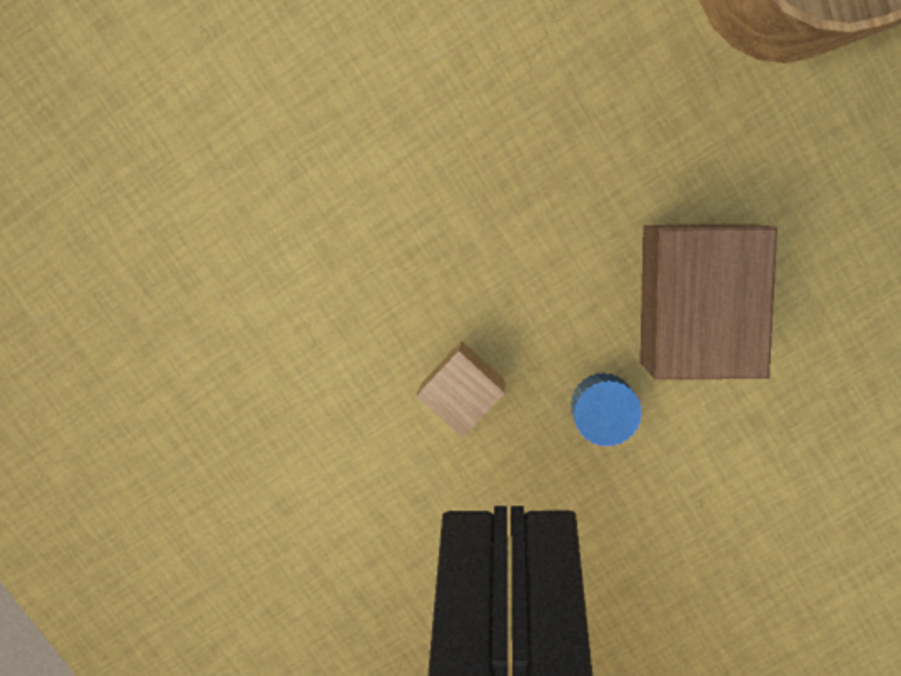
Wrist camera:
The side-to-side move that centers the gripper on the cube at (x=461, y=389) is 16 mm to the left.
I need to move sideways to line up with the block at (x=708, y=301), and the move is 68 mm to the right.
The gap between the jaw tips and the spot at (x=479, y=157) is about 178 mm.
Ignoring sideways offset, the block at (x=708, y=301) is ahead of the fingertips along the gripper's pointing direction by 129 mm.
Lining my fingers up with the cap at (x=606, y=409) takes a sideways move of 37 mm to the right.
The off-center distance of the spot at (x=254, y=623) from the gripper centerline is 103 mm to the left.
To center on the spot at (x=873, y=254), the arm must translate right.
